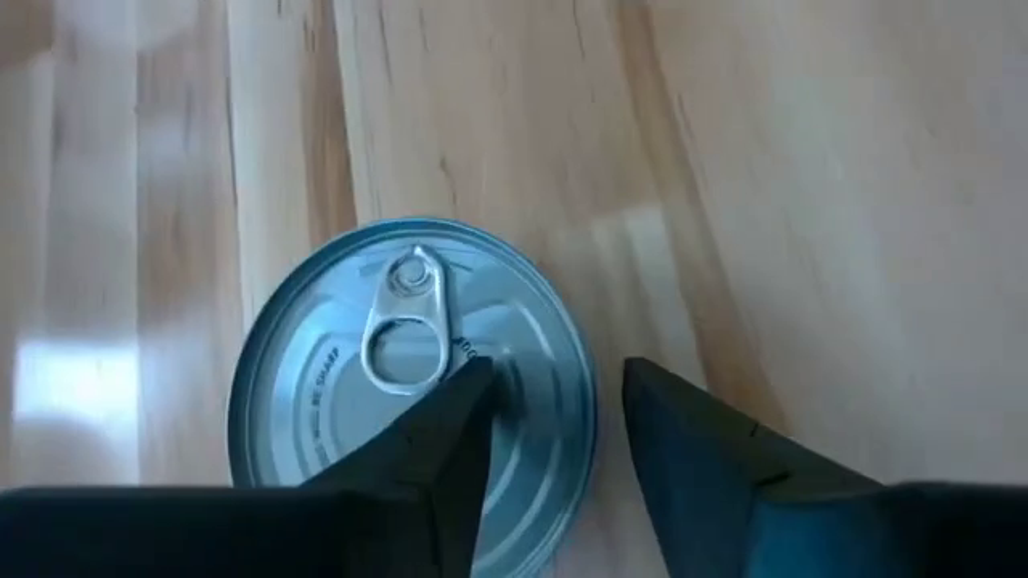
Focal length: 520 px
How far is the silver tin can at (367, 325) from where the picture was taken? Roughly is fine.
11 centimeters

